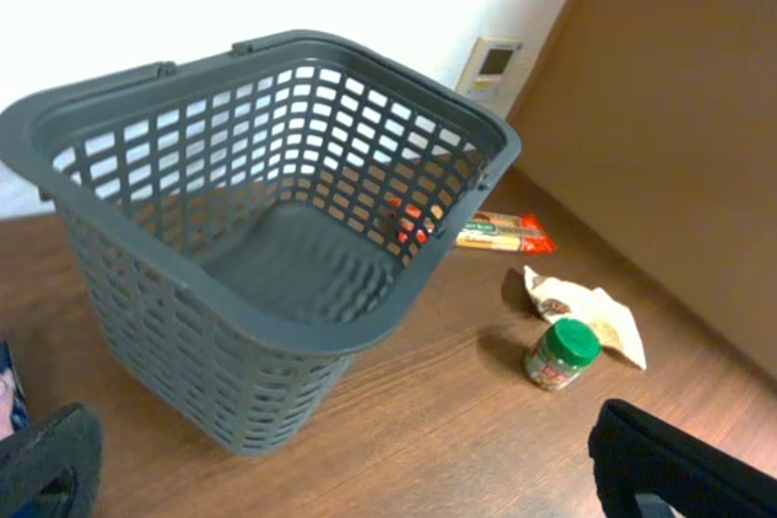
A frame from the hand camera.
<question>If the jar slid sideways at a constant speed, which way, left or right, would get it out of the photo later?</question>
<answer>left</answer>
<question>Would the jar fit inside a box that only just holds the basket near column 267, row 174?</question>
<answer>yes</answer>
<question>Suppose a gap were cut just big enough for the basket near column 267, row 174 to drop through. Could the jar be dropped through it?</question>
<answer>yes</answer>
